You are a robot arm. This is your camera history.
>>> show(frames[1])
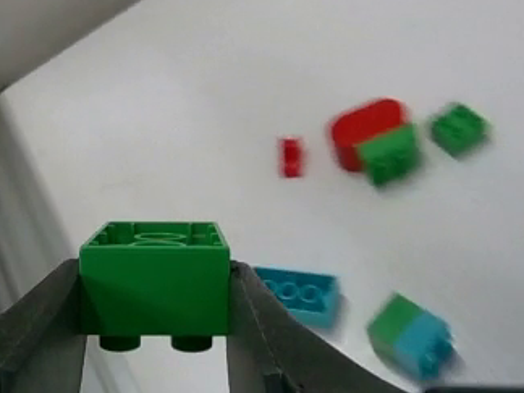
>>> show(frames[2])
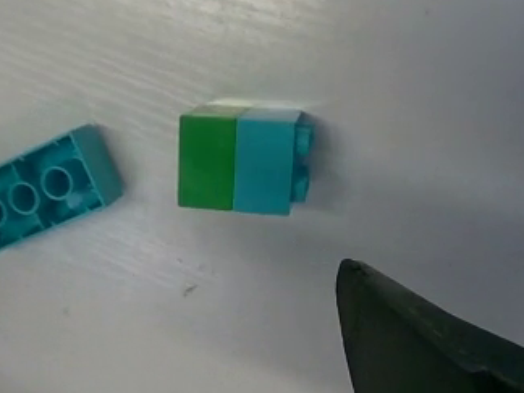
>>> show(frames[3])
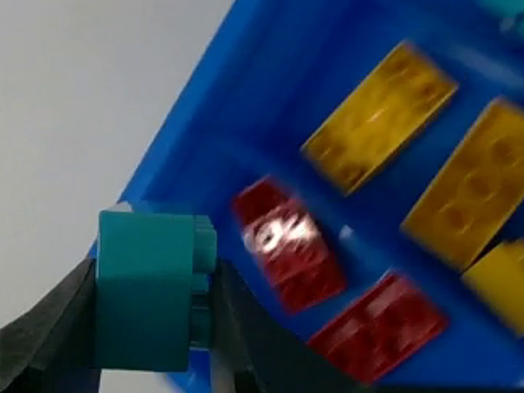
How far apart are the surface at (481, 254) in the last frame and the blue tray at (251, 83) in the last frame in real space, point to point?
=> 0.120 m.
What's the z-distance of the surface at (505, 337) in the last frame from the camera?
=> 0.252 m.
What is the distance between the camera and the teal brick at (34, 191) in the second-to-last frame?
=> 0.233 m.
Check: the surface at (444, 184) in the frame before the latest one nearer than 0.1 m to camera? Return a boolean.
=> False
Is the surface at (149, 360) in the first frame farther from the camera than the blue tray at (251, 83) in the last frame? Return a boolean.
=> True
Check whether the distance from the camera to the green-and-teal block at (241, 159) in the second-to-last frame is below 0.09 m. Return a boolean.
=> False
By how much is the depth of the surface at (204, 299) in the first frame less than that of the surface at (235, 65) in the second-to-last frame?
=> 0.096 m.
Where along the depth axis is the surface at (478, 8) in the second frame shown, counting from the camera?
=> 0.219 m.
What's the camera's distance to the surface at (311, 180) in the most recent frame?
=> 0.292 m.
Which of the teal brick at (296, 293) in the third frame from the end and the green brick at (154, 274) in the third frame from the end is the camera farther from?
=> The teal brick.
